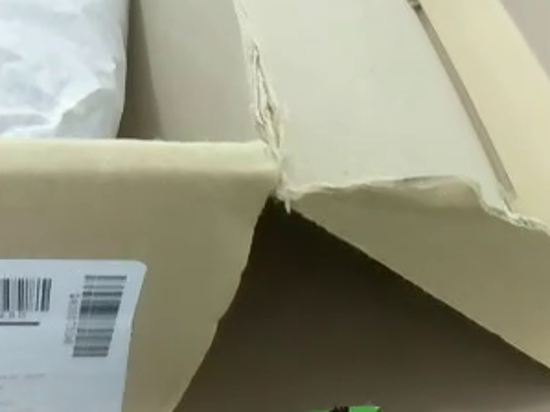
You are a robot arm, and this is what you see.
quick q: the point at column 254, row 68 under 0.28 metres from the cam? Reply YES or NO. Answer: YES.
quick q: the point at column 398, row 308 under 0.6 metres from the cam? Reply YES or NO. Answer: YES.
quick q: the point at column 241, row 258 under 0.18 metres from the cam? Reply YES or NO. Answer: YES.
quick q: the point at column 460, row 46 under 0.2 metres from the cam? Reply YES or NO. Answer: NO.
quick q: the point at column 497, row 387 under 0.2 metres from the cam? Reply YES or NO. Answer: NO.
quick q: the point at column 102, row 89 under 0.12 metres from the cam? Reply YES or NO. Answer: NO.
